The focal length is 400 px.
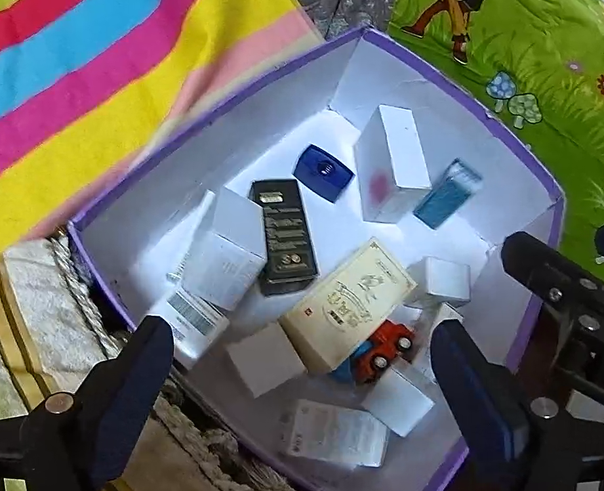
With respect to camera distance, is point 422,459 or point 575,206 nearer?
point 422,459

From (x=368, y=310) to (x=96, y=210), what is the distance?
7.33 inches

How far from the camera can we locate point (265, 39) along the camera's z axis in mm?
265

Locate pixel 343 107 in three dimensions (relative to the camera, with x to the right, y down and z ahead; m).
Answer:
(0.043, -0.141, 0.397)

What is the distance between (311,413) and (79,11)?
0.336m

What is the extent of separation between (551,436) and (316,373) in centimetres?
20.9

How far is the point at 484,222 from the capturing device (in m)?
0.380

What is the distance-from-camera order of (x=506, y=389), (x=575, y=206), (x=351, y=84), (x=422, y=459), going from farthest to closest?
(x=575, y=206) → (x=351, y=84) → (x=422, y=459) → (x=506, y=389)

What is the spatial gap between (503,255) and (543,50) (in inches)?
17.68

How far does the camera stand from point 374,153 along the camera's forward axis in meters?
0.344

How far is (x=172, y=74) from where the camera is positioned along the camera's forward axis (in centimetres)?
23.1

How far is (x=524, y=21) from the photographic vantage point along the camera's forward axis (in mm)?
421

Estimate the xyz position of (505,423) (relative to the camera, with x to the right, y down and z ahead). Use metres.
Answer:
(0.042, 0.038, 0.070)

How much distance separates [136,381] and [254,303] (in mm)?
221

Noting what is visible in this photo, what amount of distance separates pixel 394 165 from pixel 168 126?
0.180 metres

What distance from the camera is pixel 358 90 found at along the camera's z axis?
37.0cm

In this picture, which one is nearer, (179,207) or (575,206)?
(179,207)

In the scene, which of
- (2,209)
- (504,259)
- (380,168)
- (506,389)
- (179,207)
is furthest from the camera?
(380,168)

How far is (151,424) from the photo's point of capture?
129 mm

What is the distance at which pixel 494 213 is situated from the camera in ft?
1.199

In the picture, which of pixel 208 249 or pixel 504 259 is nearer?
pixel 504 259

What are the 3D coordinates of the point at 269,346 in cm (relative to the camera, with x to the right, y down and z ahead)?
(-2.1, 6.6, 25.7)

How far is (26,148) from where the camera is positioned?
0.195 meters
